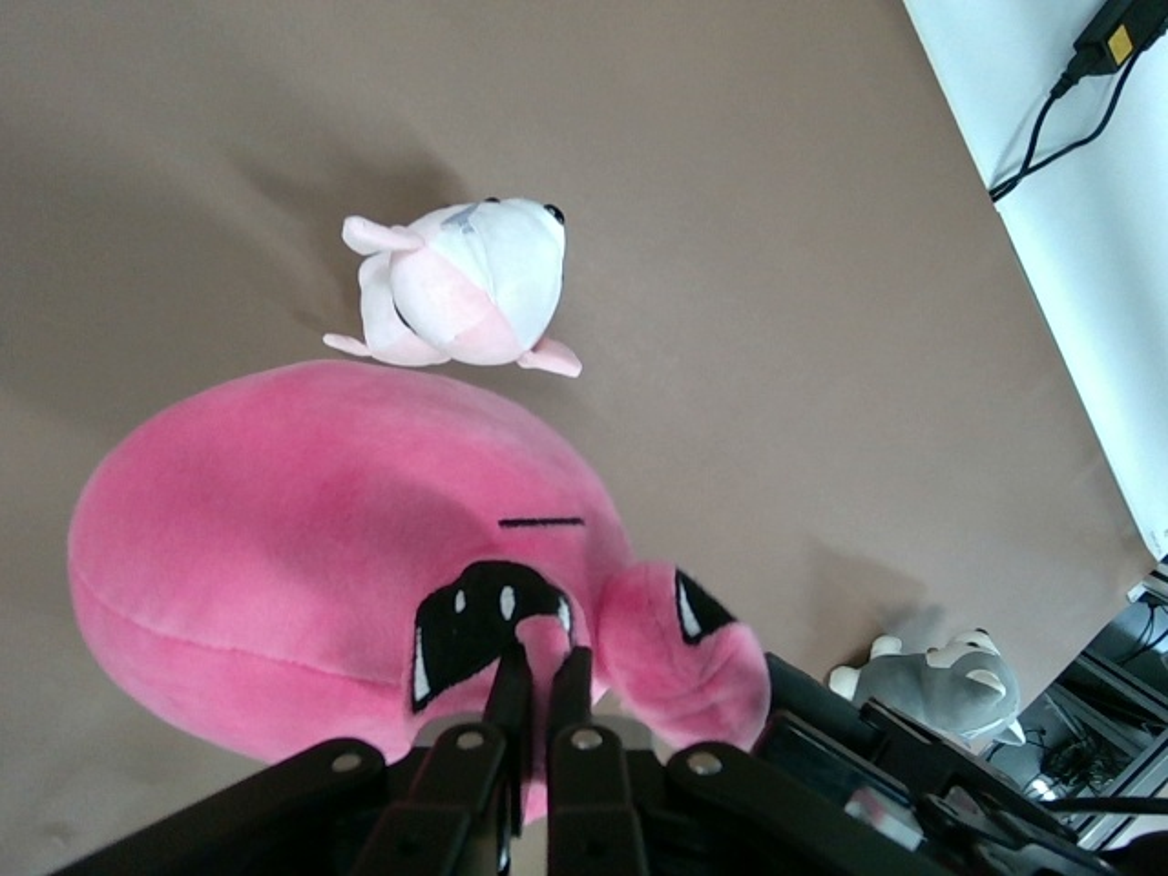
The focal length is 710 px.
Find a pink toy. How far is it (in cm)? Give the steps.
Pixel: (289, 542)
Endpoints: (70, 560), (634, 560)
Size in the image = 634 - 70 = 564 px
True size ~ 15.4 cm
Depth = focal length * true size / size in the image = 710 * 15.4 / 564 = 19.4 cm
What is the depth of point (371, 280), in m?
0.50
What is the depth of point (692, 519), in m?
0.73
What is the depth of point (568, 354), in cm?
46.3
